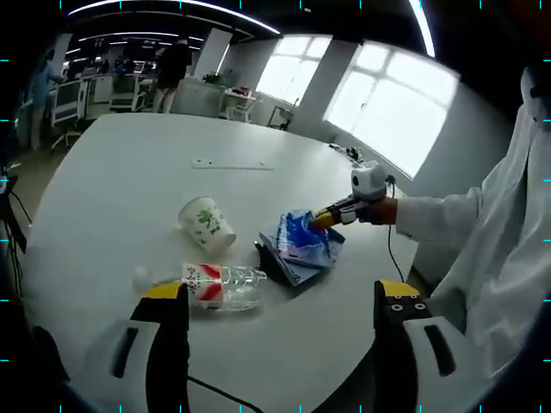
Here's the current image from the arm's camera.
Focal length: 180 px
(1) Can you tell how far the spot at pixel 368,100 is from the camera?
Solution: 2.155 m
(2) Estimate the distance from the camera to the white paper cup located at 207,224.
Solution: 0.251 m
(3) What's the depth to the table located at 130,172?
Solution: 0.323 m
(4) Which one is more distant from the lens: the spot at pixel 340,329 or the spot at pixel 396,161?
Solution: the spot at pixel 396,161
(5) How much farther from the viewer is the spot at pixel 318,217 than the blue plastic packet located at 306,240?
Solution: 0.076 m
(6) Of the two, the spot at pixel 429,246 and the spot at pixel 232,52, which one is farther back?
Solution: the spot at pixel 232,52
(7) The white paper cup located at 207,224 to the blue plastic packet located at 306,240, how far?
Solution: 0.171 m
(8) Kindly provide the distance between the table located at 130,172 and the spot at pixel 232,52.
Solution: 6.380 m
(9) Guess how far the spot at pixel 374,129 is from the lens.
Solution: 2.193 m
